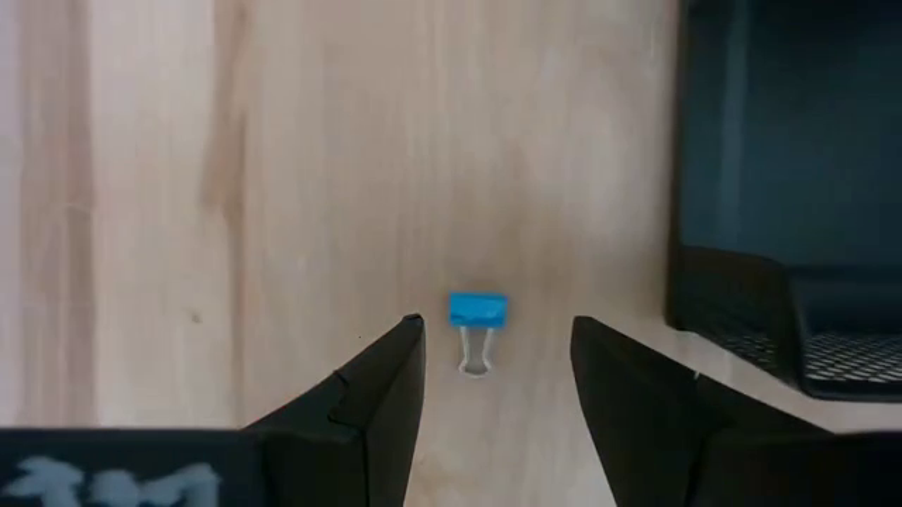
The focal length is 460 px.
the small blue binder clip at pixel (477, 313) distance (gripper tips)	1.8 centimetres
